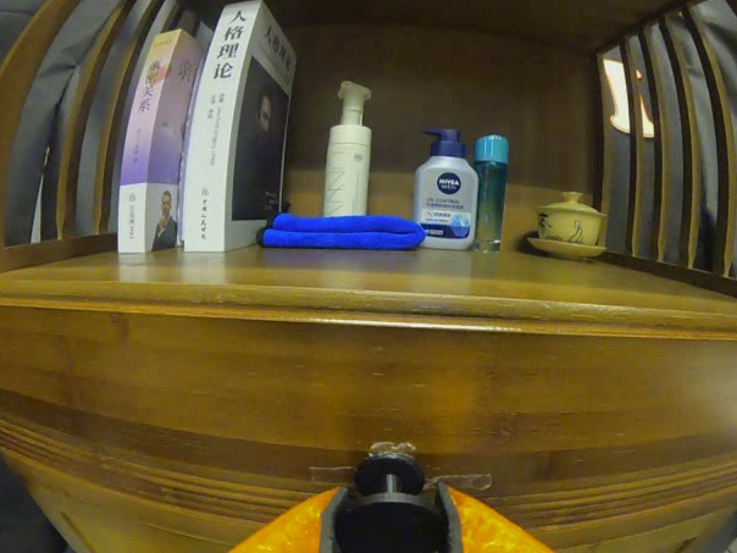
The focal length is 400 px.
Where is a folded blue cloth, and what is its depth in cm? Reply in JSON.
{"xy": [342, 233], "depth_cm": 30.8}
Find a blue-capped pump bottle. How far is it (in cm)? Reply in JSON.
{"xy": [445, 189], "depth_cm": 34.8}
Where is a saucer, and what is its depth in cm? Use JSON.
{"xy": [569, 250], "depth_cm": 38.7}
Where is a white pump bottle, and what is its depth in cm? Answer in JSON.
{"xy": [348, 150], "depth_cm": 34.0}
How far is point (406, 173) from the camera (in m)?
0.455
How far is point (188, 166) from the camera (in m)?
0.241
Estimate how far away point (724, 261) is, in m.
0.245
